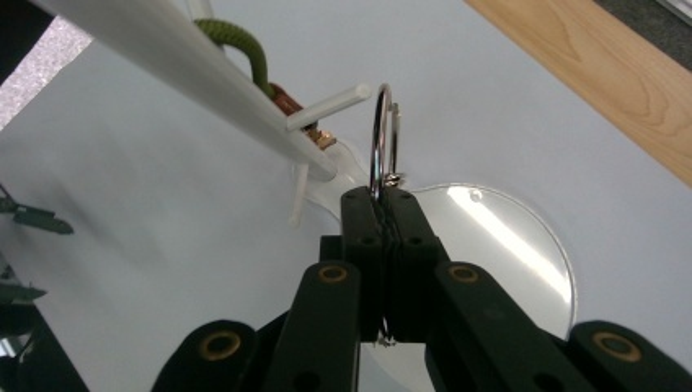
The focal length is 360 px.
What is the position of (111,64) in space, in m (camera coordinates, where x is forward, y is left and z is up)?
(0.372, 0.247, 0.139)

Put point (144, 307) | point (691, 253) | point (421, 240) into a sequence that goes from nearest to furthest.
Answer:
point (421, 240) < point (691, 253) < point (144, 307)

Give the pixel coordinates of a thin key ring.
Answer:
(384, 139)

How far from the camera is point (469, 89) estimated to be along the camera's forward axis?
0.300 meters

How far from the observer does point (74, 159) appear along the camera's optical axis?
0.370 m

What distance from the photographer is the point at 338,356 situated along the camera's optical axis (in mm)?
50

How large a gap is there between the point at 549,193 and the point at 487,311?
26.0 centimetres

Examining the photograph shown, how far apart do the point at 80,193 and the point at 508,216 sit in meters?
0.410

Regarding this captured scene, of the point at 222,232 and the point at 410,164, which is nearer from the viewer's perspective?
the point at 410,164

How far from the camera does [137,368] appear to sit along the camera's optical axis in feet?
1.091

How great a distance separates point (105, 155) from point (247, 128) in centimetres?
28.3

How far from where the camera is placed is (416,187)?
0.300 meters

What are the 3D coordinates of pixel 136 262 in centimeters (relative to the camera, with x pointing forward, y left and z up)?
(34.4, 20.4, -6.5)

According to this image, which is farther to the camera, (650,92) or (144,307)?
(144,307)

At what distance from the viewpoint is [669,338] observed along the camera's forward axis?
0.254 metres

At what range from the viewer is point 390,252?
0.087 meters

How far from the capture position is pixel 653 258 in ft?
0.856

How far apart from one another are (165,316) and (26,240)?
18.3cm
